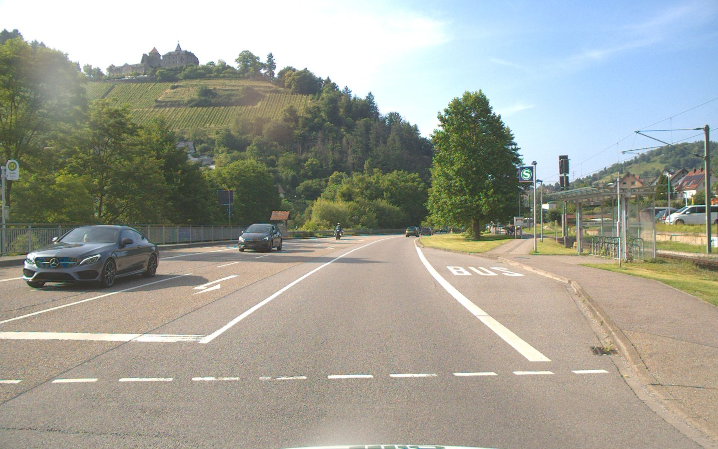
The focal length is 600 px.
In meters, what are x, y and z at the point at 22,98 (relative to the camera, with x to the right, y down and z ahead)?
(-15.64, -5.30, 27.55)

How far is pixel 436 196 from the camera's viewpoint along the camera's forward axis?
211ft

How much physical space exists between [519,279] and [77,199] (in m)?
23.7

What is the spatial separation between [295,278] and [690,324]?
11022 mm

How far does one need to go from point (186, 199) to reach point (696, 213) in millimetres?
46603

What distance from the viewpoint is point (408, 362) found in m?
6.92

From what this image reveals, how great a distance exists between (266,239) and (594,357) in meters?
27.3

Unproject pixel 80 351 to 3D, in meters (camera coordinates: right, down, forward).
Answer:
(-3.43, 1.50, 7.29)

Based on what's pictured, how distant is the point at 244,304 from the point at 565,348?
250 inches

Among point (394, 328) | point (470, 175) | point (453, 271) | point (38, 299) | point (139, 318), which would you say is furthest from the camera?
point (470, 175)

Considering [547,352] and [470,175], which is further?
[470,175]

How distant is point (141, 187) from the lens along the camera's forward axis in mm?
43227

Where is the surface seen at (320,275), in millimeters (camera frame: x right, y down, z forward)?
(-1362, 1611, 18568)

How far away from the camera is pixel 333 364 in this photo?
6.71m

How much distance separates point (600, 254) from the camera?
28.0 m

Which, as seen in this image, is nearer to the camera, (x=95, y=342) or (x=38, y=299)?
(x=95, y=342)

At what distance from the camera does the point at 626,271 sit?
1948 centimetres

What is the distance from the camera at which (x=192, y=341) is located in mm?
7982

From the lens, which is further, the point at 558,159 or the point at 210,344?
the point at 558,159

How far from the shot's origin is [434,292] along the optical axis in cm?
1420

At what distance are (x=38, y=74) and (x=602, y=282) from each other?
26.0 meters

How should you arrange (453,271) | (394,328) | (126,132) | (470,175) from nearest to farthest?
(394,328) → (453,271) → (126,132) → (470,175)

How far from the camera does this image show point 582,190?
25.3 metres
